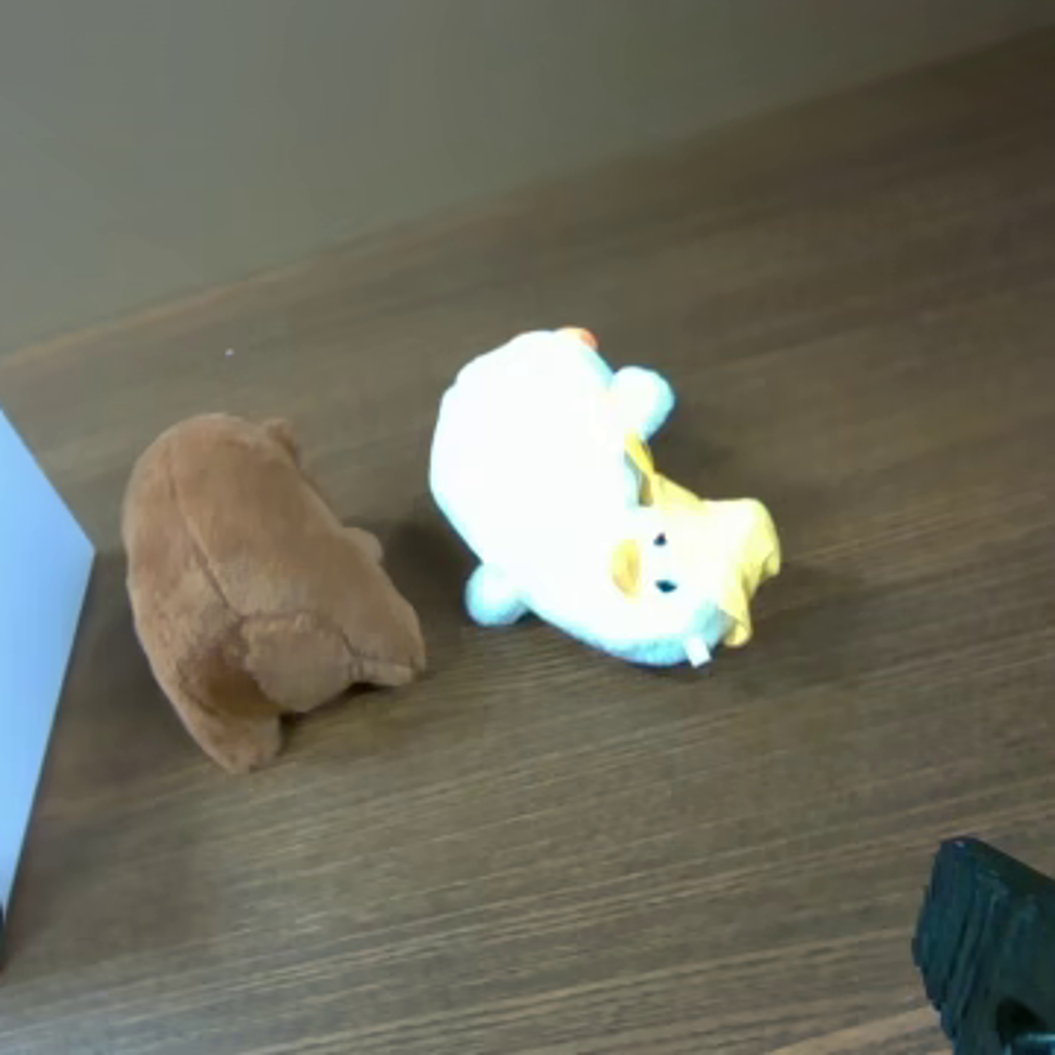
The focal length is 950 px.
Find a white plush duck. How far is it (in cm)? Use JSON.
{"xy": [637, 561], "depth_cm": 27.8}
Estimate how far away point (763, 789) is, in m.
0.26
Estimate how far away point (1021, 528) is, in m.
0.31
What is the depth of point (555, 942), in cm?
24.4
